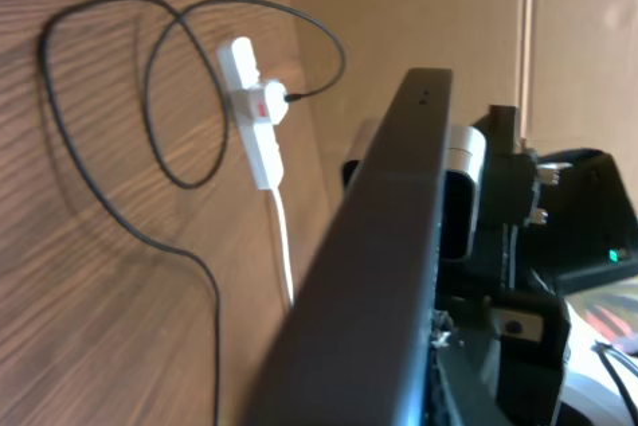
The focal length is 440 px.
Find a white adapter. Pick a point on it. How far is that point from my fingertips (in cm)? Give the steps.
Where the fingertips would meet: pixel (362, 351), depth: about 9.5 cm
White adapter: pixel (259, 102), depth: about 54.7 cm
Forward = object depth - fingertip depth = 54.7 - 9.5 = 45.2 cm
Right of the fingertips: about -13.3 cm
Down from the fingertips: about -15.2 cm
Straight-line distance = sqrt(forward^2 + right^2 + down^2) = sqrt(45.2^2 + (-13.3)^2 + (-15.2)^2) = 49.5 cm
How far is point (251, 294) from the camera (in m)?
0.588
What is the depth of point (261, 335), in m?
0.610
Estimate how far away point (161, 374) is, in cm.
39.1
